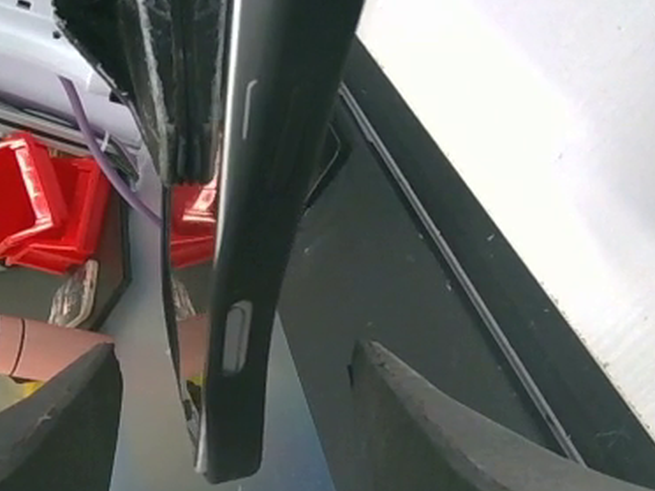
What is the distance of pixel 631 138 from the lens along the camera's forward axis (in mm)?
304

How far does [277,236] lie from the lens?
103mm

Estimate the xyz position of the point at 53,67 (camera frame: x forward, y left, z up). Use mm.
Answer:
(442, 182, 119)

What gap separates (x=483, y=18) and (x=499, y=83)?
4.8cm

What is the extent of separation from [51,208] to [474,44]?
1.860ft

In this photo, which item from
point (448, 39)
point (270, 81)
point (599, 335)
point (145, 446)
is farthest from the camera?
point (145, 446)

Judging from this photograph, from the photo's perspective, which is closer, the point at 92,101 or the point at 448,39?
the point at 448,39

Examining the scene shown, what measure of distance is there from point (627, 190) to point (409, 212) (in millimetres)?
131

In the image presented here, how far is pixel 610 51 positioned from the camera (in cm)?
32.4

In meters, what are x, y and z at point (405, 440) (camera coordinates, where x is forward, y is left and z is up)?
(0.099, -0.011, -0.028)

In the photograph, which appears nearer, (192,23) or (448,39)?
(192,23)

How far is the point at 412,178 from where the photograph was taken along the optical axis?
0.41 meters

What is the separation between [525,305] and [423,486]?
0.808 ft

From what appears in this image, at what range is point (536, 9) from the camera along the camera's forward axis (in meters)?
0.37

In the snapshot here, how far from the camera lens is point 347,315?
0.42 metres

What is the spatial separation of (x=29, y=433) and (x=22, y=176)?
0.79m

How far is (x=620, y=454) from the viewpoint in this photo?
0.27 m

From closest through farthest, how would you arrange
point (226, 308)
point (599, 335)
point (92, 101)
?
point (226, 308) → point (599, 335) → point (92, 101)

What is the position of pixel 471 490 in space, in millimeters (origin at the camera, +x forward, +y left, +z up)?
(73, -15, -26)

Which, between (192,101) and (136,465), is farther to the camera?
(136,465)

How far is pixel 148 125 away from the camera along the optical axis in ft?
0.45

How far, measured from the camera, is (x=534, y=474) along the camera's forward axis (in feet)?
0.26

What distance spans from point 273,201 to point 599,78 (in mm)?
269
